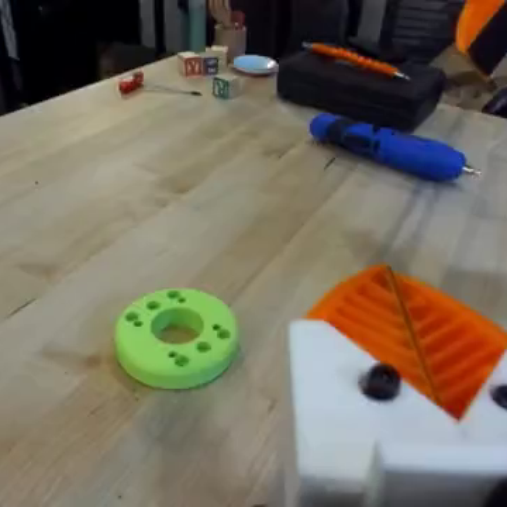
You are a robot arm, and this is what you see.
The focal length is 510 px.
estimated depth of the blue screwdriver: 64.9 centimeters
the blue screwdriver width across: 4.6 centimeters
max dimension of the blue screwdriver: 23.0 centimeters
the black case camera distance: 75.3 centimeters
